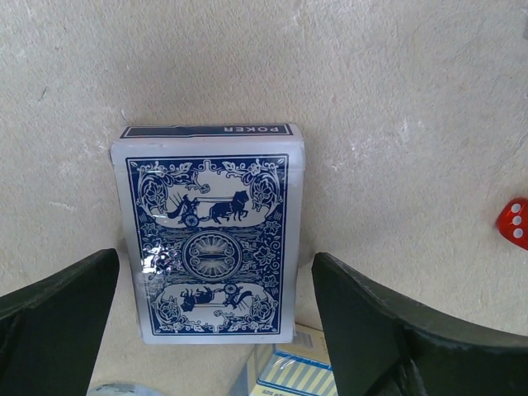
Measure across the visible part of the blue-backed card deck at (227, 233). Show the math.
True span ≈ 6.4 cm
Opposite edges: (124, 233), (298, 233)
Span in pixels = 298 - 124 = 174 px
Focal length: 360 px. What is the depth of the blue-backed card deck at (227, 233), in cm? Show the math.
Depth = focal length · true span / span in pixels = 360 · 6.4 / 174 = 13.2 cm
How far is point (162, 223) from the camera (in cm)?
13.0
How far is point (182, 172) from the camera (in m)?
0.122
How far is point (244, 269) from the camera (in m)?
0.138
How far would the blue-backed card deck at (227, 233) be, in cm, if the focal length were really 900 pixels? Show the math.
Depth = focal length · true span / span in pixels = 900 · 6.4 / 174 = 33.1 cm
